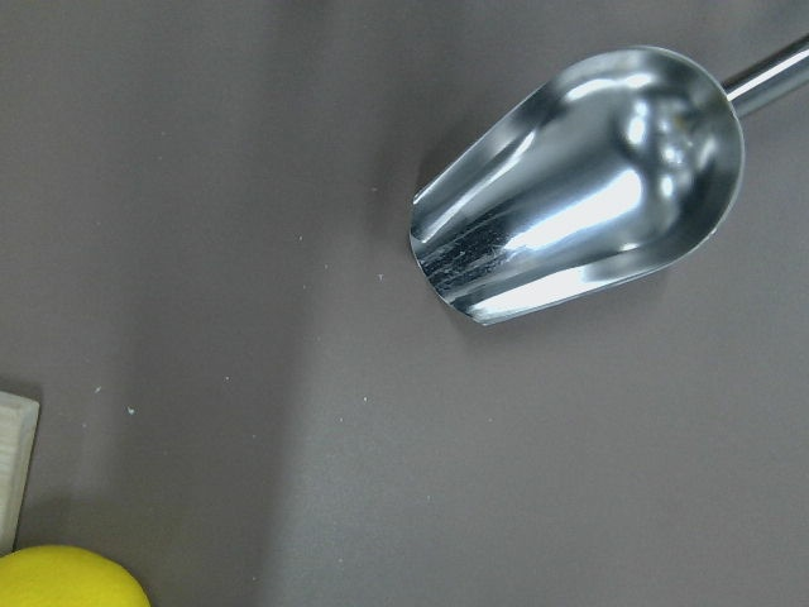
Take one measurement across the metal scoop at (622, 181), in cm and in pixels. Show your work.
Physical size ≈ 10.0 cm
Opposite edges: (583, 61), (653, 272)
Apparent size = √((653 - 583)² + (272 - 61)²) = 222 px
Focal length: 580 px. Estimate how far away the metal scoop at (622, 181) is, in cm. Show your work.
Distance from the camera = focal length × physical size / apparent size = 580 × 10.0 / 222 = 26.1 cm
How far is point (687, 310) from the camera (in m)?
0.30
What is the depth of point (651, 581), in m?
0.31
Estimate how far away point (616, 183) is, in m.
0.27
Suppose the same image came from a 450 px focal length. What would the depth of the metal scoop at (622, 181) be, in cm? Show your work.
Distance from the camera = focal length × physical size / apparent size = 450 × 10.0 / 222 = 20.3 cm
